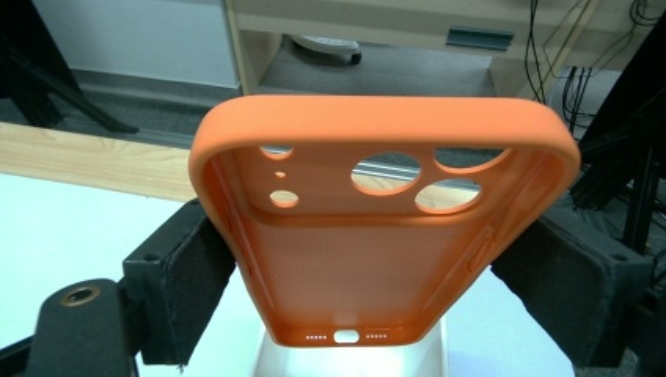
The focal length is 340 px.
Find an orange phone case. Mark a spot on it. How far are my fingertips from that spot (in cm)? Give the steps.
Where the fingertips would meet: pixel (359, 208), depth ≈ 11.2 cm
Orange phone case: pixel (362, 259), depth ≈ 9.8 cm
Forward = object depth - fingertip depth = 9.8 - 11.2 = -1.4 cm
Right of the fingertips ≈ 0.0 cm
Down from the fingertips ≈ 1.4 cm
Total distance = √(forward² + right² + down²) = √((-1.4)² + 0.0² + 1.4²) = 2.0 cm
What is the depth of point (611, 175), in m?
1.062
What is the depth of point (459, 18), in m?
1.131
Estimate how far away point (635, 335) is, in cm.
6.2
